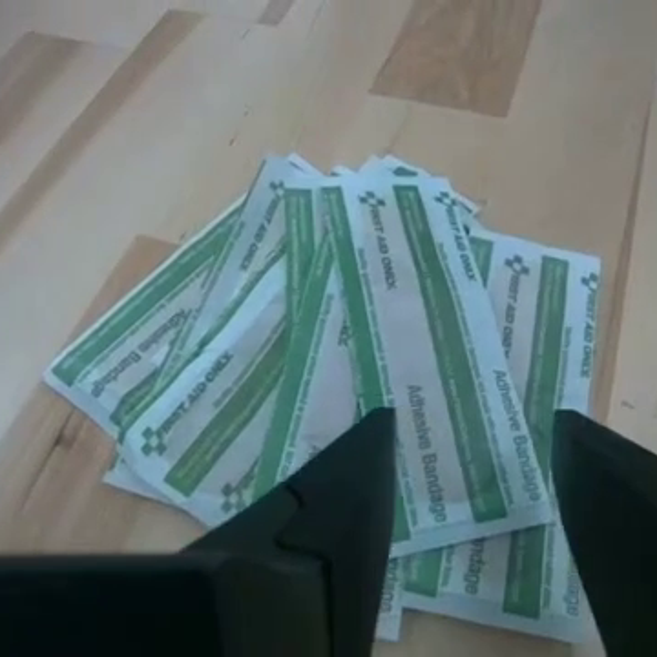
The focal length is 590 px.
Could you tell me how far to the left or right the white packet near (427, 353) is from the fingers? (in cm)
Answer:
0.9 cm left
